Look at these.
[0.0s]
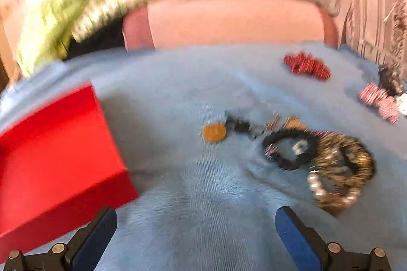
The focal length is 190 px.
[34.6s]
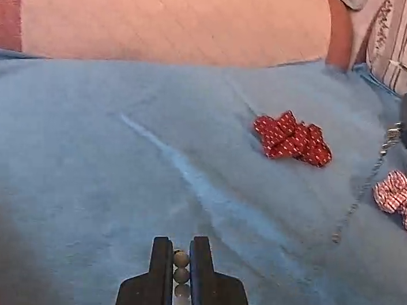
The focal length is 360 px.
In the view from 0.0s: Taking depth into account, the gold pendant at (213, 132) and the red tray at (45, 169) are 21cm apart.
